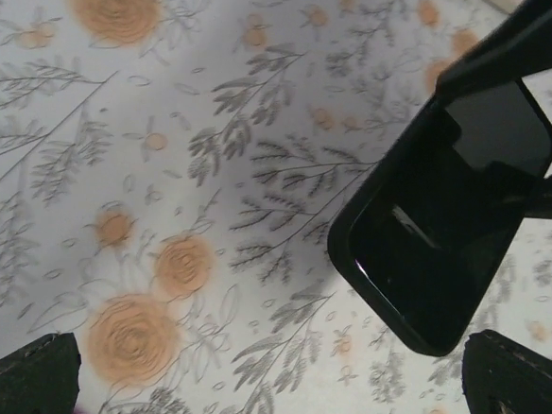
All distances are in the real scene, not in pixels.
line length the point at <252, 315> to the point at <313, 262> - 45 millimeters
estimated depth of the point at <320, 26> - 260 millimeters
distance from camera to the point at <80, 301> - 183 millimeters
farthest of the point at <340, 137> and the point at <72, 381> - The point at <340, 137>
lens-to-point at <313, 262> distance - 228 millimeters
